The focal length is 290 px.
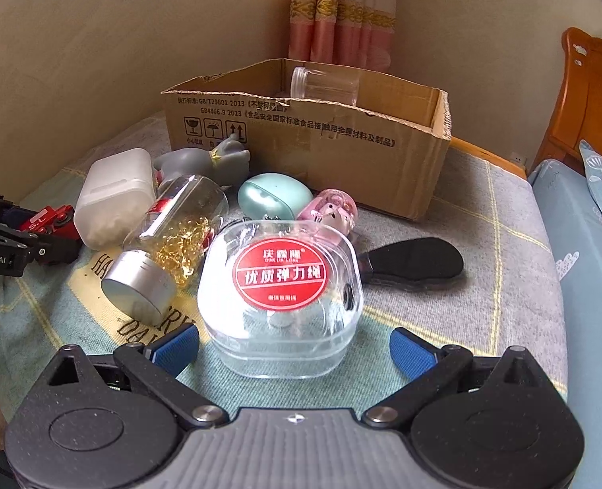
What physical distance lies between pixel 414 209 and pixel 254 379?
164mm

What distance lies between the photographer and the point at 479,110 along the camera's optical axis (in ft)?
3.343

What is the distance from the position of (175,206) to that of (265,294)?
3.19 inches

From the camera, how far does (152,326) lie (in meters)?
0.149

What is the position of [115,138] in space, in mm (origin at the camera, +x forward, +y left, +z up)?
(341, 261, 154)

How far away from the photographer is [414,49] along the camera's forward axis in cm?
99.2

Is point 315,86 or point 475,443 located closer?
point 475,443

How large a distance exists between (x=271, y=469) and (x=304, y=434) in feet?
0.038

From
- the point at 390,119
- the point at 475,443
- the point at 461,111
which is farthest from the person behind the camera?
the point at 461,111

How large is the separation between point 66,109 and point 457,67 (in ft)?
4.300

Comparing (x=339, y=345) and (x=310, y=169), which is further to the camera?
(x=310, y=169)

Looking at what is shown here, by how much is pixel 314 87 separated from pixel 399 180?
26.5 centimetres

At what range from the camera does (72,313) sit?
0.146 metres

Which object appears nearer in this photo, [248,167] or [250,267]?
[250,267]

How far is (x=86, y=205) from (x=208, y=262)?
0.112 m

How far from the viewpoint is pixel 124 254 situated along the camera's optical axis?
135 millimetres

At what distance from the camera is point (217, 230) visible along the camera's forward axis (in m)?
0.190

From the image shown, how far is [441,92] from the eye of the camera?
33.4 cm

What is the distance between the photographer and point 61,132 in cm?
27.6

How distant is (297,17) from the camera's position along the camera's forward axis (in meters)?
0.545

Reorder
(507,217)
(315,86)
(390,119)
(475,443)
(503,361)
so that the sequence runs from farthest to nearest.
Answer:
(315,86), (507,217), (390,119), (503,361), (475,443)

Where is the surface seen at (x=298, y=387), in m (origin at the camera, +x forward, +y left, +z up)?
(0.132, 0.001, -0.069)

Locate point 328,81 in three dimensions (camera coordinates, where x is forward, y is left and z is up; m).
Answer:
(0.380, -0.040, 0.236)
